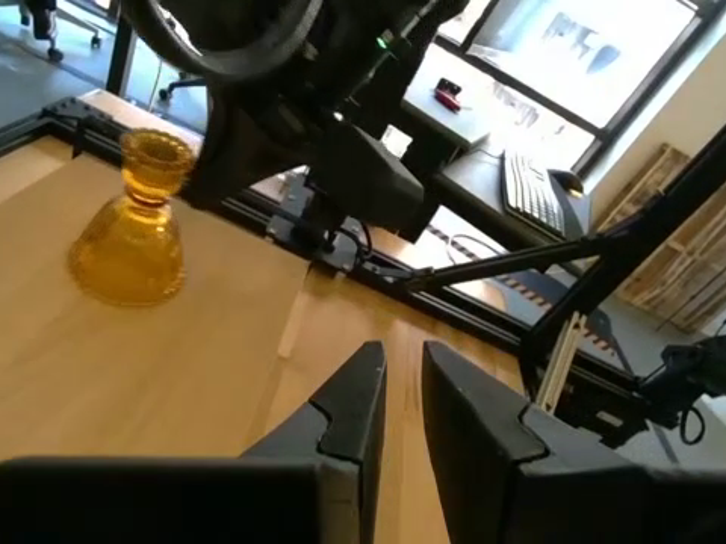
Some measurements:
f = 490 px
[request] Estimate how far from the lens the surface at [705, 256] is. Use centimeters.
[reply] about 342.8cm
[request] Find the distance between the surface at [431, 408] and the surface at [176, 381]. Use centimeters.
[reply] about 20.8cm
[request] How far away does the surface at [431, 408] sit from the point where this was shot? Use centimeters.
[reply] about 9.3cm
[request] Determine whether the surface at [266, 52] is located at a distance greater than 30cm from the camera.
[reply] no
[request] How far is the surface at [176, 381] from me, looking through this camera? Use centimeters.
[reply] about 26.4cm
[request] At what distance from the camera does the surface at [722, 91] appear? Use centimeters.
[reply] about 287.2cm
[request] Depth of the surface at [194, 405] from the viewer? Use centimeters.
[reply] about 25.8cm
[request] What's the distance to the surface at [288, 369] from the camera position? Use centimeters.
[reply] about 50.6cm
